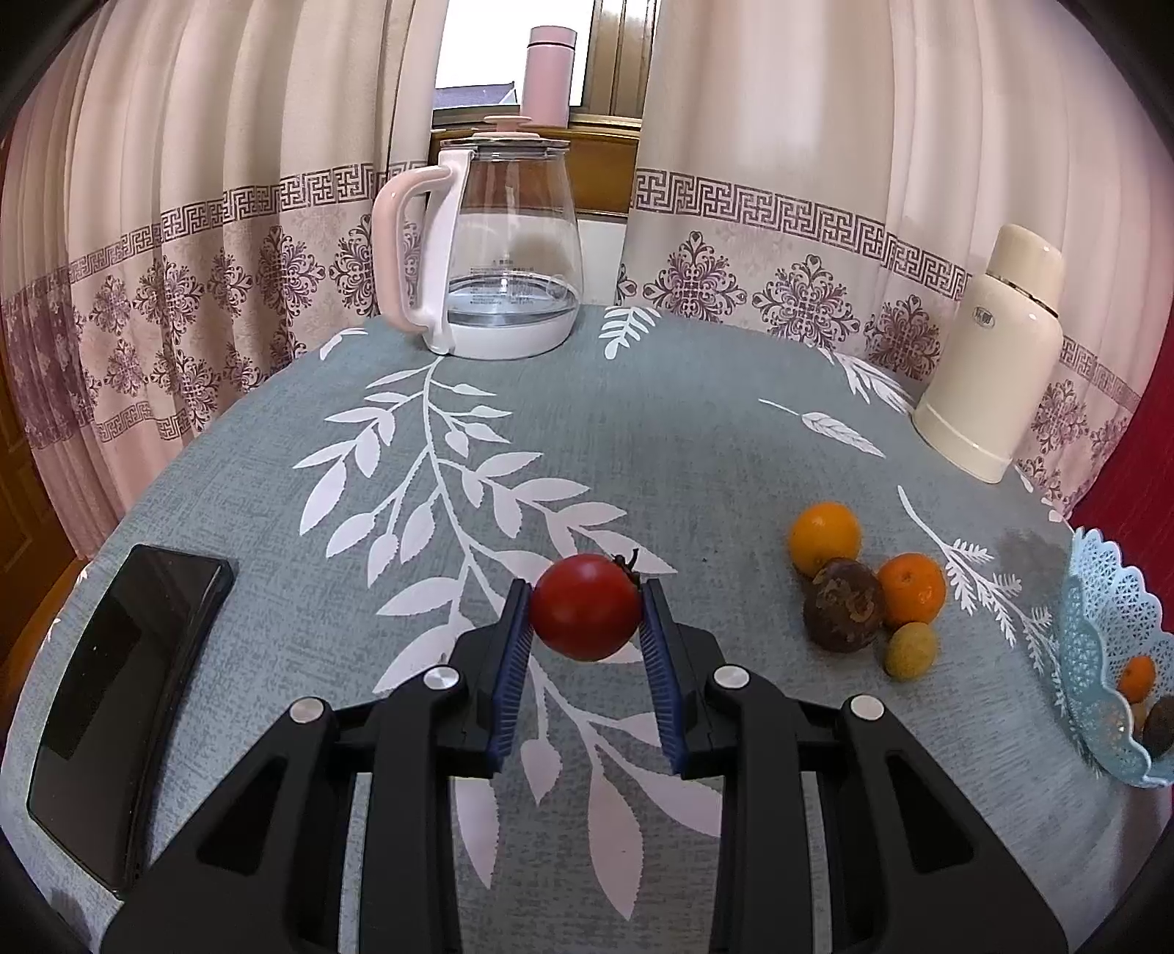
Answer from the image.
Is the red tomato located at x=585, y=604 narrow enough for a 1.7 inches grip?
yes

which direction does the small yellow fruit located at x=910, y=654 have to move sideways to be centered in the pic?
left

Toward the small yellow fruit located at x=910, y=654: must the red tomato located at x=585, y=604 shift left or right in the frame?
right

